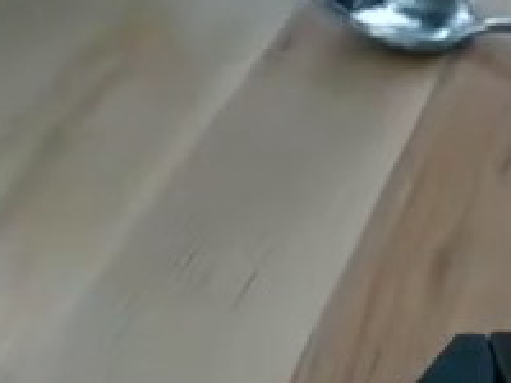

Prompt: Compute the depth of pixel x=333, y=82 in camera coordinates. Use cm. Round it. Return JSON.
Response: {"value_cm": 20}

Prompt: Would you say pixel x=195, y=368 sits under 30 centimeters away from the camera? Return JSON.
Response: {"value": true}

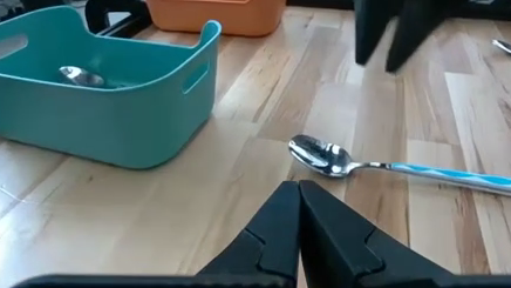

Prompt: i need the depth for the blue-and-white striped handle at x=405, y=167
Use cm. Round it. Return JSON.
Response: {"value_cm": 28}

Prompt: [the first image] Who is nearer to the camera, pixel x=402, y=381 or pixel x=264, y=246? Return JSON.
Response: {"value": "pixel x=402, y=381"}

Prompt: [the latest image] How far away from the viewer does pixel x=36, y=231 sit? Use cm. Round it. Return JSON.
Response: {"value_cm": 25}

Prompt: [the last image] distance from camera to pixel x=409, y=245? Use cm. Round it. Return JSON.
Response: {"value_cm": 23}

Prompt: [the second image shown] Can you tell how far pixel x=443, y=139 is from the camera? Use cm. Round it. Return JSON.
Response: {"value_cm": 32}

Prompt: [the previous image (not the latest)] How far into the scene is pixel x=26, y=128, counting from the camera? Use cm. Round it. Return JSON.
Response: {"value_cm": 20}

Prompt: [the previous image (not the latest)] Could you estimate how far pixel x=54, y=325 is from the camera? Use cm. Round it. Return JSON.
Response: {"value_cm": 16}

